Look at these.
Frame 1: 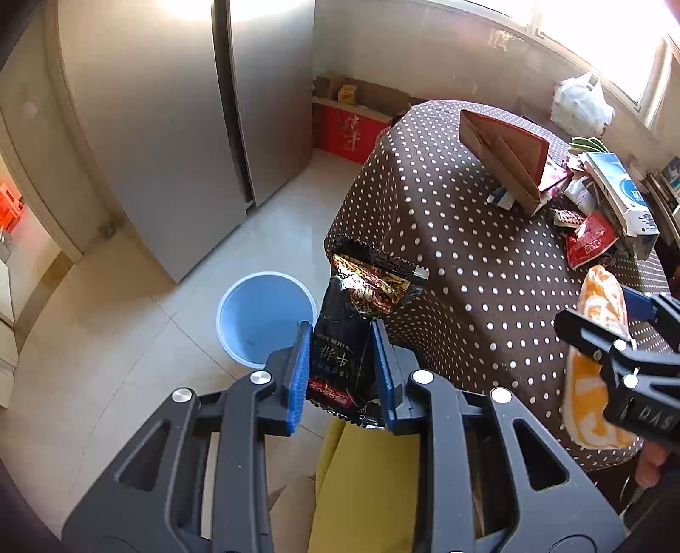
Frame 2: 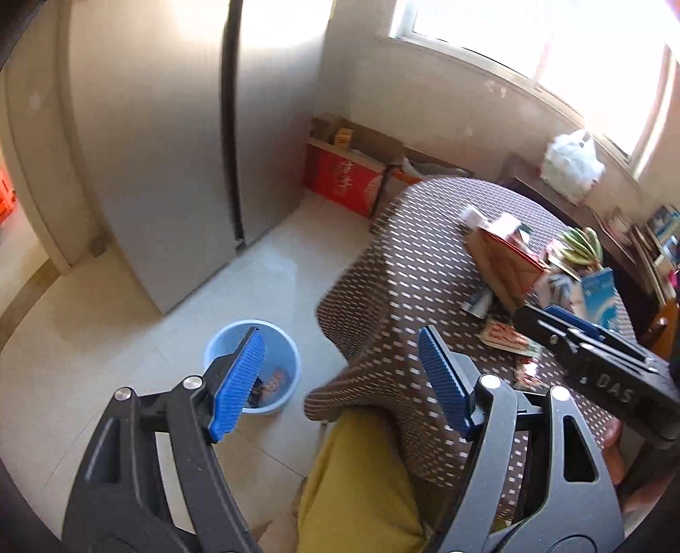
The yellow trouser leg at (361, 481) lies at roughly 27.9 cm from the camera.
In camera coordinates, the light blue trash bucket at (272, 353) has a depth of 76.7 cm.
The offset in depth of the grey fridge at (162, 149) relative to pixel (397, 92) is -60.9 cm.
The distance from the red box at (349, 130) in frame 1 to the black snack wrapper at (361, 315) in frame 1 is 136.9 cm.
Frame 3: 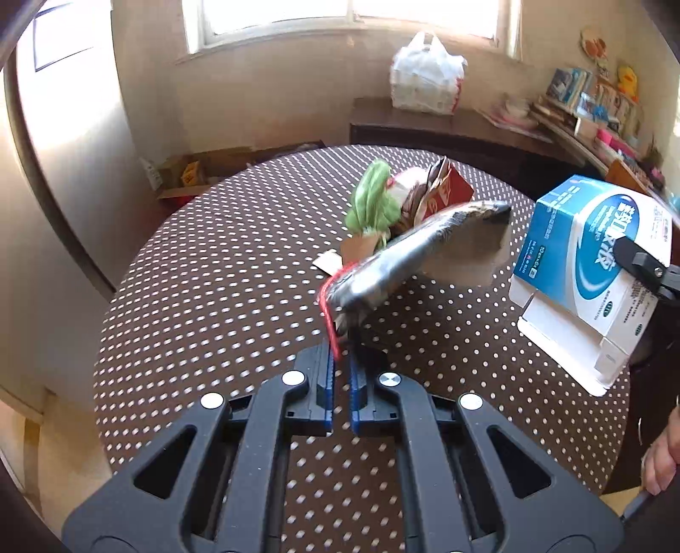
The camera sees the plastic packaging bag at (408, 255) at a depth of 9.4 cm.
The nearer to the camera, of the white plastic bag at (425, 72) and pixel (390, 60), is the white plastic bag at (425, 72).
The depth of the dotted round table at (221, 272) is 24.6 cm.
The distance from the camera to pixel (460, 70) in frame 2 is 91.9 cm.
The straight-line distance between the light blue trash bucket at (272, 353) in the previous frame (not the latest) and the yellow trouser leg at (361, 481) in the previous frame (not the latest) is 54.8 cm.
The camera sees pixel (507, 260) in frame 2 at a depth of 21.8 cm.
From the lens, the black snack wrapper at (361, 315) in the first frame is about 13.6 cm away.
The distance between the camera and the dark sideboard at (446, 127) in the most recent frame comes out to 74.3 cm.
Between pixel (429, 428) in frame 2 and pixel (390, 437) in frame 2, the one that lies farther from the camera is pixel (390, 437) in frame 2.
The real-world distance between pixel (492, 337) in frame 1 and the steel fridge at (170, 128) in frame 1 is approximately 84.4 cm.
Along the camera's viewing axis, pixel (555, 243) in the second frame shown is 31.1 cm out.
